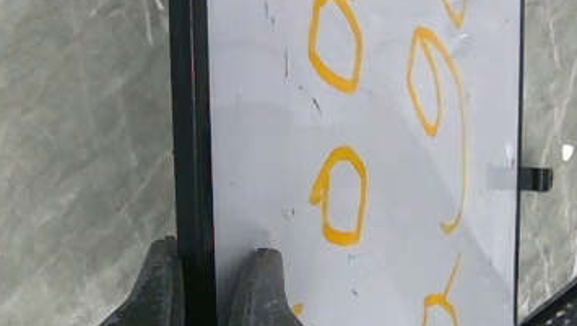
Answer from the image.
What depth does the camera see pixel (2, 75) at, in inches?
Estimated at 12.2 inches.
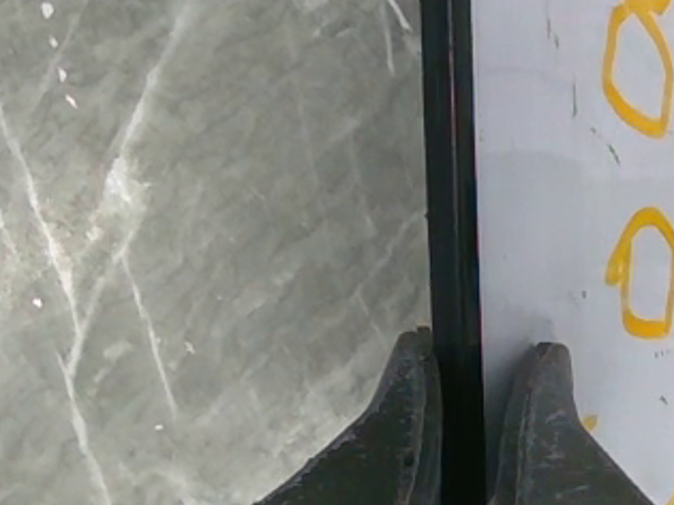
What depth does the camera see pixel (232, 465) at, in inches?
Estimated at 13.5 inches.
